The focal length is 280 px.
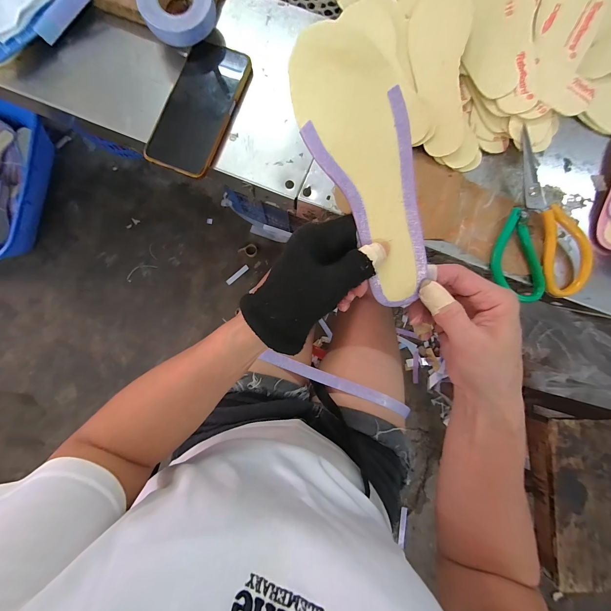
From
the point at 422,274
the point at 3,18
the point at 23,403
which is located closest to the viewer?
the point at 422,274

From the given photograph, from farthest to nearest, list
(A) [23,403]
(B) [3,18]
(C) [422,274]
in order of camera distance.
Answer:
(A) [23,403] → (B) [3,18] → (C) [422,274]

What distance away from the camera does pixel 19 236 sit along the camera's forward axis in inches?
37.11

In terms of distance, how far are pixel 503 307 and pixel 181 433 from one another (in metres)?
0.292

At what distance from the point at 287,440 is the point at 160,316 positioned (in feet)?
2.825

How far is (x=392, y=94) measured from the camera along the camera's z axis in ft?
0.565

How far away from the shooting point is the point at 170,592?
13.5cm

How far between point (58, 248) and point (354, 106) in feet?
4.334

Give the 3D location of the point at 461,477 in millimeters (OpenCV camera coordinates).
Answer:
(144, 158, 254)

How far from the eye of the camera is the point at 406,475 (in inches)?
16.85

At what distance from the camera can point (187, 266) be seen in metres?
1.053

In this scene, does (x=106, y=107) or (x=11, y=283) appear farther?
(x=11, y=283)

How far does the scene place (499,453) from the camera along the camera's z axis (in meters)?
0.225

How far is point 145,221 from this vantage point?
1060mm

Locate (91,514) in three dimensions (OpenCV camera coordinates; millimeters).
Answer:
(-141, 138, 182)

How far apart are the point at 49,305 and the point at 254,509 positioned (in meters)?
1.258

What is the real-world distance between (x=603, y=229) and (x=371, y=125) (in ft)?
1.091

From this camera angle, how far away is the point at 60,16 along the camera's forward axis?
324 millimetres

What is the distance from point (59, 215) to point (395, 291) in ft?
4.479

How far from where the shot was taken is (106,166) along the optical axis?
104.6cm

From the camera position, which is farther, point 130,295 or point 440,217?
point 130,295

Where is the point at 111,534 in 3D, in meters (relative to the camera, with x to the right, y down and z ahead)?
(-0.111, 0.131, 0.158)
